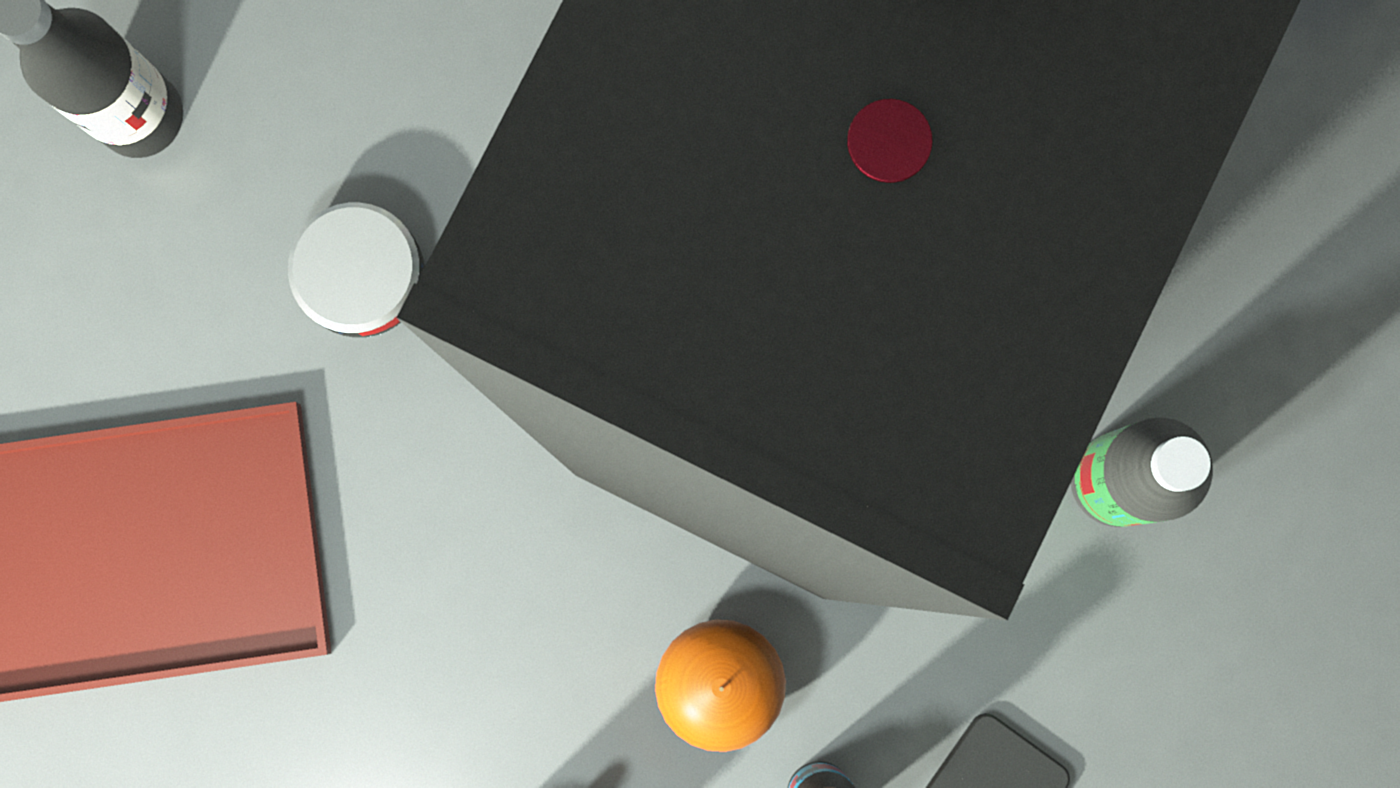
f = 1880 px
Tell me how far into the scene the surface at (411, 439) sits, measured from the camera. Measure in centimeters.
That's 123.6 cm.
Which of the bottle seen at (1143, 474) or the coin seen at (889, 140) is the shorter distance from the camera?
The coin is closer.
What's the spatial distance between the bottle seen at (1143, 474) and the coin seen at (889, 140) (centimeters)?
Estimated: 63.1 cm.
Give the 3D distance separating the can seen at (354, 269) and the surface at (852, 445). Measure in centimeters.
Roughly 76.6 cm.
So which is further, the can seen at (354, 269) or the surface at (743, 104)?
Looks like the can seen at (354, 269).
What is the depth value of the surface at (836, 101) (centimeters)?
Maybe 50.9 cm.
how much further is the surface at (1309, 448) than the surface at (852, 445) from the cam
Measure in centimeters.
That's about 73.7 cm.
